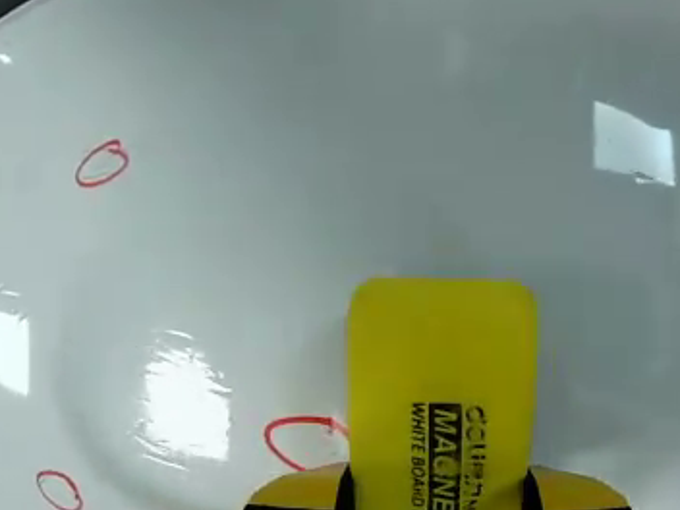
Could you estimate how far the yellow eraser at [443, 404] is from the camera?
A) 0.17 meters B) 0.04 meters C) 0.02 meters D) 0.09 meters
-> D
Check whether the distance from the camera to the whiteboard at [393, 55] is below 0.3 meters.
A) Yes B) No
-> A
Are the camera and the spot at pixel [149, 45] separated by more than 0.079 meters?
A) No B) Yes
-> B
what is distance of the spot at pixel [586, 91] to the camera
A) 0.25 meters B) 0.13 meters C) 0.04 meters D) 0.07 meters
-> B
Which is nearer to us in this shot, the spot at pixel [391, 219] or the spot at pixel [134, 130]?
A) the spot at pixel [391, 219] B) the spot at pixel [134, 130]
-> A
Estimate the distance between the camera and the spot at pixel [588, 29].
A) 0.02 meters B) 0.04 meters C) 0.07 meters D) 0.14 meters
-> D
